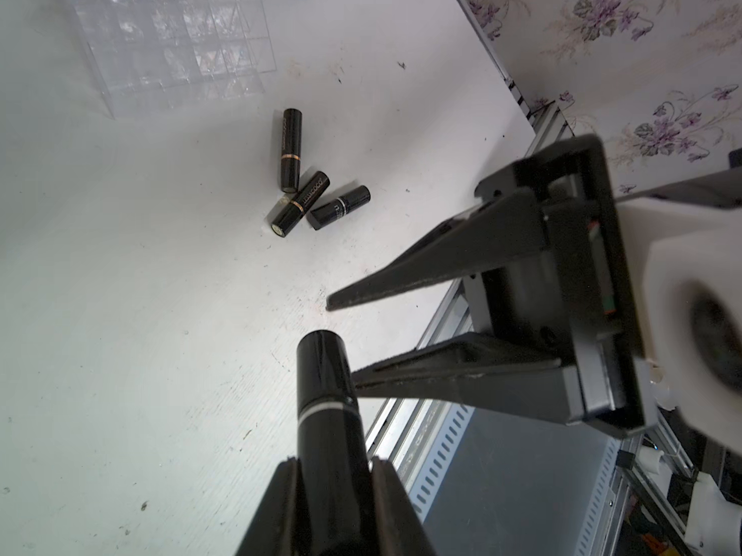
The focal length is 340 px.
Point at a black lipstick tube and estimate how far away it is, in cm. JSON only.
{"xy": [291, 212], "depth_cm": 34.0}
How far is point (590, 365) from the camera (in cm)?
11.5
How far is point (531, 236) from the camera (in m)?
0.113
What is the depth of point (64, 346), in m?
0.263
